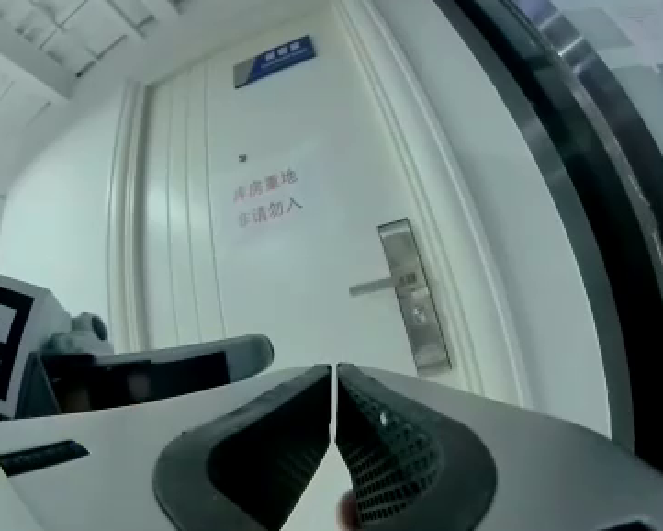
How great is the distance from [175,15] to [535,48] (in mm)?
1480

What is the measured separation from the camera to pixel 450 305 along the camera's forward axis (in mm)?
520

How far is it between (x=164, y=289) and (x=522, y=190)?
0.927 metres

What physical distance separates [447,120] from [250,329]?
0.671m

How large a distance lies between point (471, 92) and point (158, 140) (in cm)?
98.7

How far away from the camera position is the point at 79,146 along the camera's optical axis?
90.8cm

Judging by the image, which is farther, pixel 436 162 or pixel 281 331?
pixel 281 331

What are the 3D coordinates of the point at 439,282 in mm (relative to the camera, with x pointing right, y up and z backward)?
(214, -35, -534)

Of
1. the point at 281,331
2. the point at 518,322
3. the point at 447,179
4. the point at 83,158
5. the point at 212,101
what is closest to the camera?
the point at 518,322

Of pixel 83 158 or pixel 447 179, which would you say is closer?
pixel 447 179

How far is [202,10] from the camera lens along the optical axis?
859 mm

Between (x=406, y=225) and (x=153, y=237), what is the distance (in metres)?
0.726

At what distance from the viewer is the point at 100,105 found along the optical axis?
921 millimetres

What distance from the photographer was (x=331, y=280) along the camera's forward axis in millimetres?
612

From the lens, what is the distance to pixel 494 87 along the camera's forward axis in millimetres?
541

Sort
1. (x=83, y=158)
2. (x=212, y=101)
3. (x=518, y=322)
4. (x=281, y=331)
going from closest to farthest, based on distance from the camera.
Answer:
(x=518, y=322)
(x=281, y=331)
(x=212, y=101)
(x=83, y=158)

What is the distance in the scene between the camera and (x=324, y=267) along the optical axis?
0.619 m

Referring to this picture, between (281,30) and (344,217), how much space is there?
750 millimetres

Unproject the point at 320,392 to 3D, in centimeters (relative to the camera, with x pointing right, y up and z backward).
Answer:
(-0.4, -4.5, -9.6)

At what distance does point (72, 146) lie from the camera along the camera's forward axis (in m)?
0.931

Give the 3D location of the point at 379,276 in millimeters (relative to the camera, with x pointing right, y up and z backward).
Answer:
(101, -24, -587)

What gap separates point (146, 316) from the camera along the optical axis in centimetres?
72.1

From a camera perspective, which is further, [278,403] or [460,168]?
[460,168]
